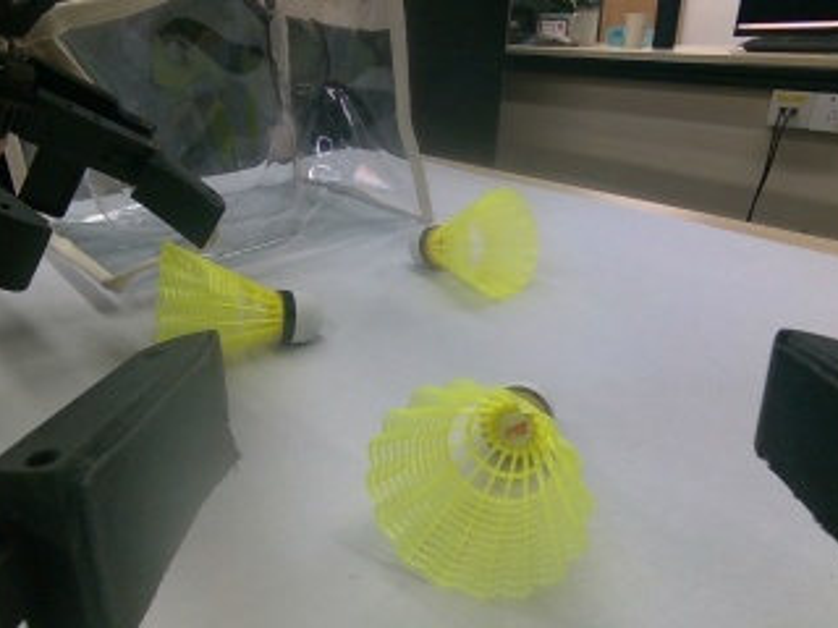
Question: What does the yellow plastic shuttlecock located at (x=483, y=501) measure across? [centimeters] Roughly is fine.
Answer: 6

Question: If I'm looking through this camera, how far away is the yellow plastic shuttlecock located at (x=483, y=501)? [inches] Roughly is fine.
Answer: 7

